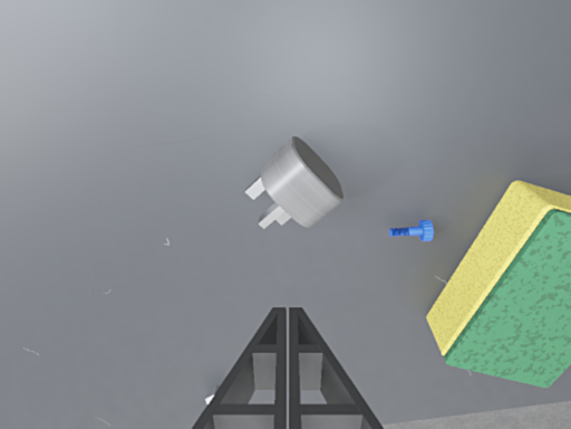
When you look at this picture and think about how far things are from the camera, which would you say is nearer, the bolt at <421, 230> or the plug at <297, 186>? the plug
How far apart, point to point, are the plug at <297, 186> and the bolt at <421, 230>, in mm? 88 mm
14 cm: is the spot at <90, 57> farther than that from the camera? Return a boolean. true
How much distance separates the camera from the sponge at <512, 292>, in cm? 19.5 cm
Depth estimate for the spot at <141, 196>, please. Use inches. 8.6 in
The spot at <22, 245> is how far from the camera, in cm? 23.6 cm
